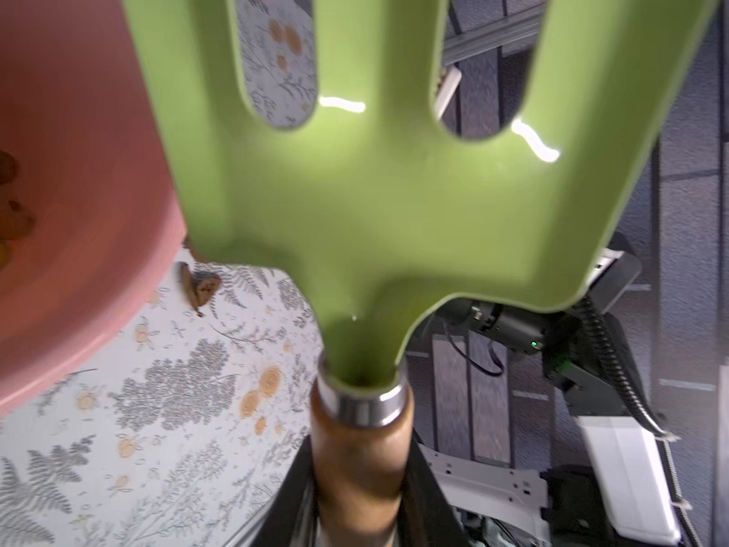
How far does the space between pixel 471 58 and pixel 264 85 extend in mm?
516

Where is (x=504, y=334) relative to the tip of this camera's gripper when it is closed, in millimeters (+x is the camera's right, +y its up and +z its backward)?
(131, -2, -191)

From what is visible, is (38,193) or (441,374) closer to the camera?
(38,193)

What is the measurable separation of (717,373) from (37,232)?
3.061 feet

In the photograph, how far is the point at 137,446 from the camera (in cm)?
28.4

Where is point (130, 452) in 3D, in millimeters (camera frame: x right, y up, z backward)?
(-218, -156, -279)

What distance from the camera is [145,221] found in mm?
149

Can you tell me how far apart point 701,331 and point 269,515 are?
2.650ft

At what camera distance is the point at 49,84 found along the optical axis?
156 mm

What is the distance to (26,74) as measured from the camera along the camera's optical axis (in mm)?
156

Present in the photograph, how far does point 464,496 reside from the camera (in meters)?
0.43

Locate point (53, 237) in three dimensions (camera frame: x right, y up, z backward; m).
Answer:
(-0.186, 0.020, -0.176)

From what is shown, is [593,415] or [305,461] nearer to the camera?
[305,461]

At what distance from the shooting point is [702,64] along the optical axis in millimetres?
545

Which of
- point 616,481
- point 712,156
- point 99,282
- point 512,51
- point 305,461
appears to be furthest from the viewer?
point 512,51

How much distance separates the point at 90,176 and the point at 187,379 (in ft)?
0.75

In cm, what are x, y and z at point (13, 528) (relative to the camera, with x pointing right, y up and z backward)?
(-25.2, -17.1, -21.2)

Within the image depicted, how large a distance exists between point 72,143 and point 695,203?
0.85 m

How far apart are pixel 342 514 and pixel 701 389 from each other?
810mm

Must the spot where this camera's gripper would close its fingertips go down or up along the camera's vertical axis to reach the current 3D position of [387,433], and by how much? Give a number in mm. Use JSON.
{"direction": "up", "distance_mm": 17}

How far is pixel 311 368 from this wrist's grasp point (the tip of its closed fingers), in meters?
0.44

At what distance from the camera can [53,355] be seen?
11.6 cm

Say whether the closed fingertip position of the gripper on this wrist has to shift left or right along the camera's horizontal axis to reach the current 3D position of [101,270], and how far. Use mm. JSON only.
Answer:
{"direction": "left", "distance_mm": 130}

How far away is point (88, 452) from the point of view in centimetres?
25.0

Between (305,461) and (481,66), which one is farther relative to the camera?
(481,66)

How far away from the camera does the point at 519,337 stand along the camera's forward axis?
285 millimetres

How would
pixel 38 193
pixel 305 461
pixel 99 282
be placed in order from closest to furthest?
pixel 305 461 → pixel 99 282 → pixel 38 193
